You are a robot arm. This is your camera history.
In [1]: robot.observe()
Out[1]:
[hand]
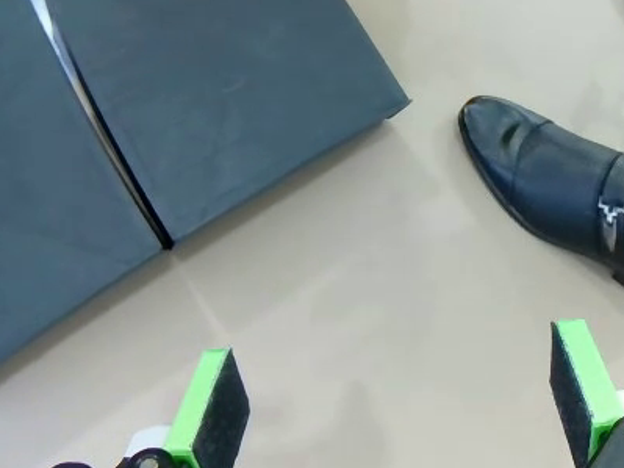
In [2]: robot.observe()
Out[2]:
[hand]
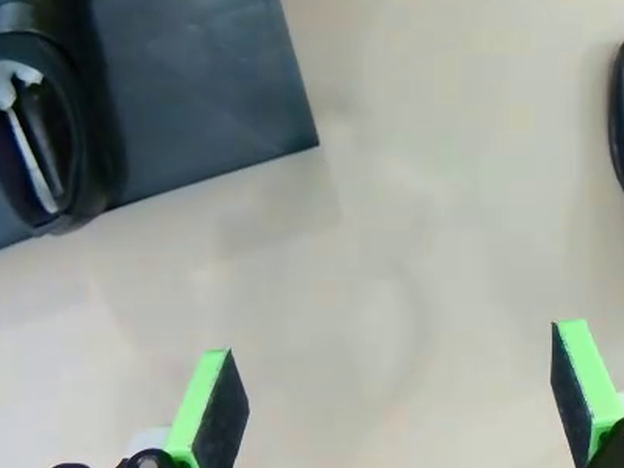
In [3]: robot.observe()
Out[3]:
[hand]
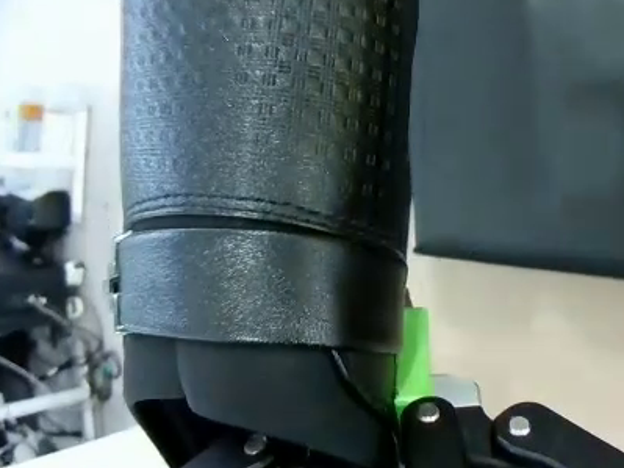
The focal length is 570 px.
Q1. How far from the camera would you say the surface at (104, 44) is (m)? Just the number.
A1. 2.174

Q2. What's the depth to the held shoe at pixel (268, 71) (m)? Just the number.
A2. 0.095

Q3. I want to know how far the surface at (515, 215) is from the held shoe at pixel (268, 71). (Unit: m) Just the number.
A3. 0.243

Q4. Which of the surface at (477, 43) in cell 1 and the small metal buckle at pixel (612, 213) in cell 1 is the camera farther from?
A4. surface at (477, 43) in cell 1

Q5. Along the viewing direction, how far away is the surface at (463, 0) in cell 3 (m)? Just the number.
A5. 0.282

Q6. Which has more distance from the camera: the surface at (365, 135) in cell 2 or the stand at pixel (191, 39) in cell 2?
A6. surface at (365, 135) in cell 2

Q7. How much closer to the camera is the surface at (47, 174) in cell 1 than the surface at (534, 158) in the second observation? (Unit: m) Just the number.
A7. 0.093

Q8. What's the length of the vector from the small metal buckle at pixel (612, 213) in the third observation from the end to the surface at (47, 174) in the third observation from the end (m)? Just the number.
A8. 0.427

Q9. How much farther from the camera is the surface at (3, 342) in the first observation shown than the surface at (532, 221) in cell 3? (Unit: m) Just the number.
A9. 0.057

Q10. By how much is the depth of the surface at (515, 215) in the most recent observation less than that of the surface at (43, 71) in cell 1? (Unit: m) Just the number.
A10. 0.072

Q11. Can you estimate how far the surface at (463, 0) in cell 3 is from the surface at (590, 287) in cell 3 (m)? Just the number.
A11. 0.201

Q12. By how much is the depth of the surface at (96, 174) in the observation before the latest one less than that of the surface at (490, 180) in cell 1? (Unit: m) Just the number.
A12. 0.138

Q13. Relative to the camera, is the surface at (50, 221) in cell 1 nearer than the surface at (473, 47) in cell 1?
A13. yes

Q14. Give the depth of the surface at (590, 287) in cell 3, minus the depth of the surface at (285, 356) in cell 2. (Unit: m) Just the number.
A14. -0.141

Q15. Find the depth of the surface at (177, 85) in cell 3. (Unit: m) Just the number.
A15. 0.098

